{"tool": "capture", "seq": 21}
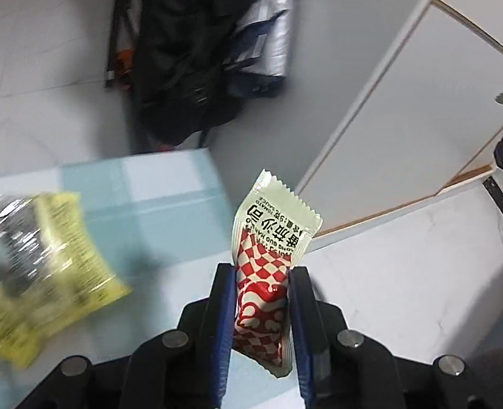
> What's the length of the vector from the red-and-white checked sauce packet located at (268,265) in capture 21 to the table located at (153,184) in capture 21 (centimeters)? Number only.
23.0
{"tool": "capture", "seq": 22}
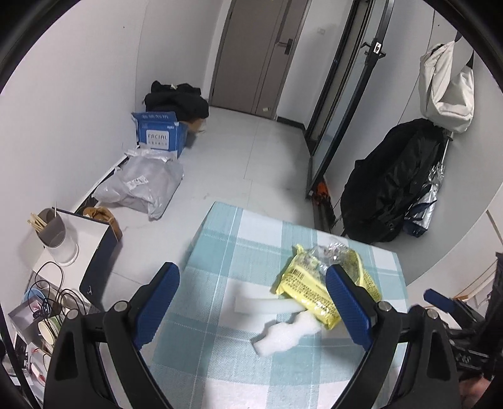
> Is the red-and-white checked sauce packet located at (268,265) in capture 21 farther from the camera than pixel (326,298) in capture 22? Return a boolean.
False
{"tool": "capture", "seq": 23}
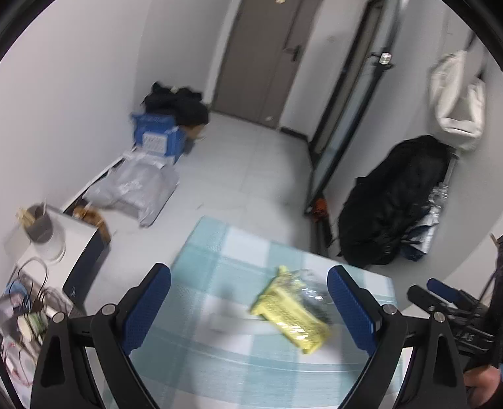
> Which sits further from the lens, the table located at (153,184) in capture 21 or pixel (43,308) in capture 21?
table located at (153,184) in capture 21
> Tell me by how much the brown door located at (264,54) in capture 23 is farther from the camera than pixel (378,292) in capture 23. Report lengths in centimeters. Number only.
143.6
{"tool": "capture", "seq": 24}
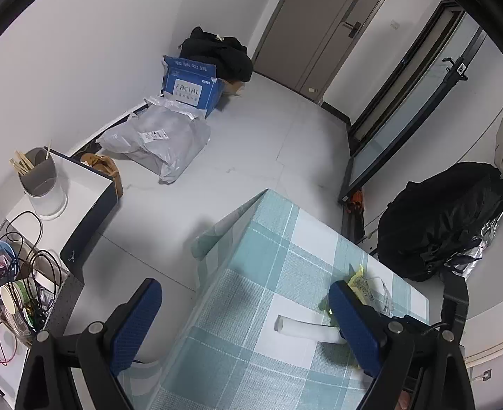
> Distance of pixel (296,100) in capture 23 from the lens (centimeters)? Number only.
202.9
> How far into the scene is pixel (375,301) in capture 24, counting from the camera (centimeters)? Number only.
25.8
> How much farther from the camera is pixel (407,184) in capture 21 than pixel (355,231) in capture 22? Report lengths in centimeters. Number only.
19.1
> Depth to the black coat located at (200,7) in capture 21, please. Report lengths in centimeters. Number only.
35.0
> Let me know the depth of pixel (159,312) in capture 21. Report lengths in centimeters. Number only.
25.4
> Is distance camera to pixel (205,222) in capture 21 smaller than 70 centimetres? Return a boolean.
True
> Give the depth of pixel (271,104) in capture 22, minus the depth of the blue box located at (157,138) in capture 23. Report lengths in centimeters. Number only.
100.4
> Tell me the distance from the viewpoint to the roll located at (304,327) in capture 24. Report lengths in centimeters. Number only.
19.6
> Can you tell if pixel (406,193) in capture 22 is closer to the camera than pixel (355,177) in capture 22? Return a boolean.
True
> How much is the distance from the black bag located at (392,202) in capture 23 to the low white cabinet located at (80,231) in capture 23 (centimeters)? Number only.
90.2
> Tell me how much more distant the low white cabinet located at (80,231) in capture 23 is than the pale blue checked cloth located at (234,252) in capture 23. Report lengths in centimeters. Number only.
16.2
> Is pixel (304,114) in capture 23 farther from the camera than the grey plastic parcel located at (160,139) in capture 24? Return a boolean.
True
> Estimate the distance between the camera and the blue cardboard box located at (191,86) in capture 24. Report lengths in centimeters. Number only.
93.1
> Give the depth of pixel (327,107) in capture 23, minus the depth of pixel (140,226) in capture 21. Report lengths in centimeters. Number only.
145.3
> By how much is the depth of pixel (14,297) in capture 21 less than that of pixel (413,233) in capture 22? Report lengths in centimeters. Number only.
19.8
